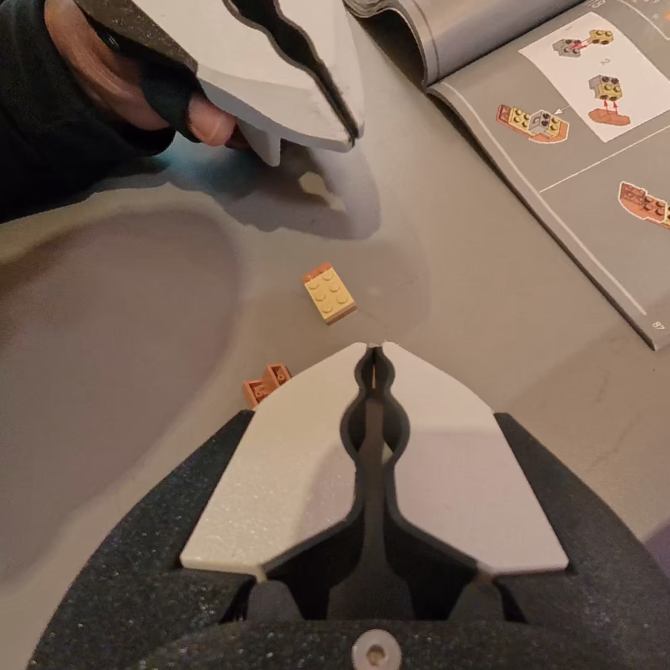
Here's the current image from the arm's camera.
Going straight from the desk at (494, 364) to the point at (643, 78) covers 16.0 cm.
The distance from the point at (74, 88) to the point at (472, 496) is 28.8 cm.
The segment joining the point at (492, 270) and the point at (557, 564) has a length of 14.0 cm.
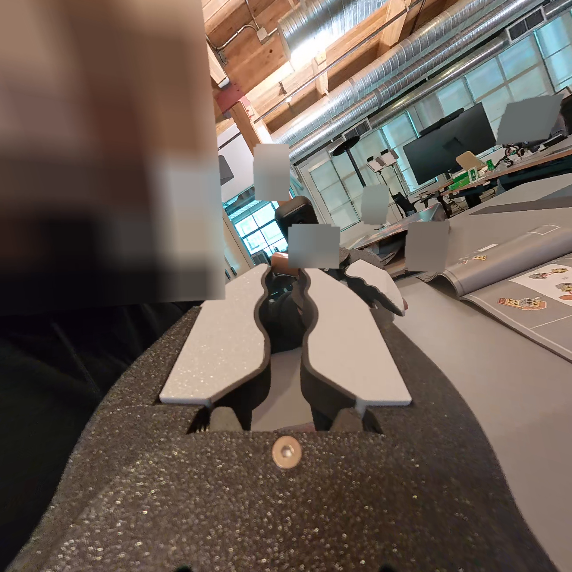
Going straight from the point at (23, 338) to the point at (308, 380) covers 25.4 cm.
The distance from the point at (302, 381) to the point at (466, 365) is 19.8 cm.
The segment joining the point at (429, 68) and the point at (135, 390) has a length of 645.5 cm.
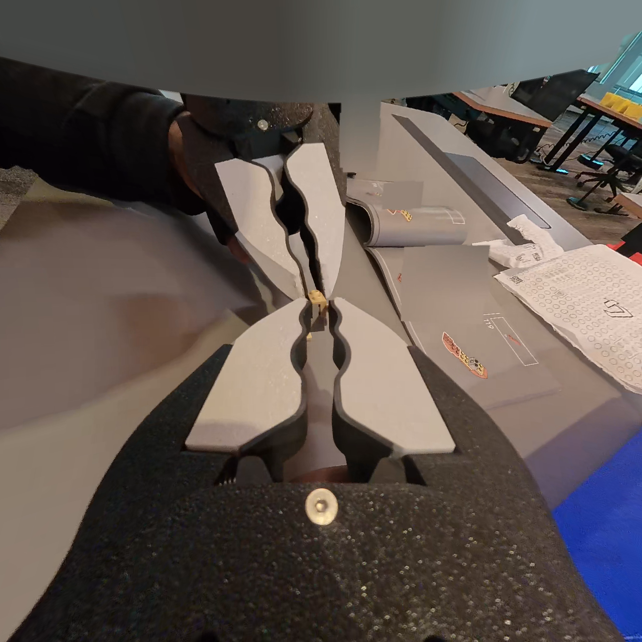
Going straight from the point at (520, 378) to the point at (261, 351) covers 24.7 cm.
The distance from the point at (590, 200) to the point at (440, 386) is 493.0 cm.
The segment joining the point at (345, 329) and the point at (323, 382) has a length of 10.1 cm.
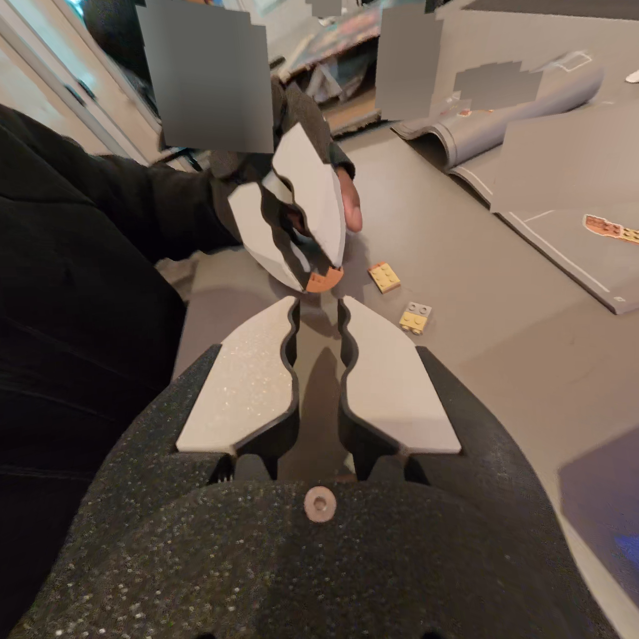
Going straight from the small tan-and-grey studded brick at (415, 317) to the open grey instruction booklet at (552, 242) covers 10.5 cm.
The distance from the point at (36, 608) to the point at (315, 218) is 14.7 cm.
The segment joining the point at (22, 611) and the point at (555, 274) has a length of 34.8 cm.
